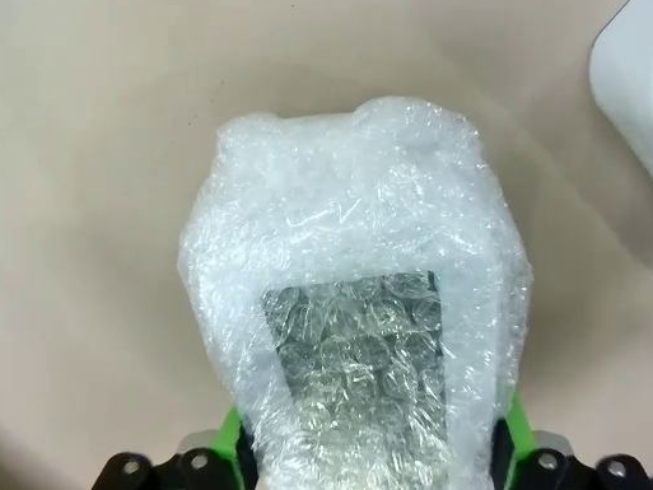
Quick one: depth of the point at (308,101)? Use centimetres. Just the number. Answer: 13.6
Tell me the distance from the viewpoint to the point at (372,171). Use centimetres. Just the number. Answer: 10.0
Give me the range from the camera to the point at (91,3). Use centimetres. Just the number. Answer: 12.7
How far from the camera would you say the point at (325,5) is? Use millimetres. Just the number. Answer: 123
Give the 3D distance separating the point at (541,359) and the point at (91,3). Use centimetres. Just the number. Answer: 21.1
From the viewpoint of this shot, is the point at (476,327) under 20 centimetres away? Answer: Yes
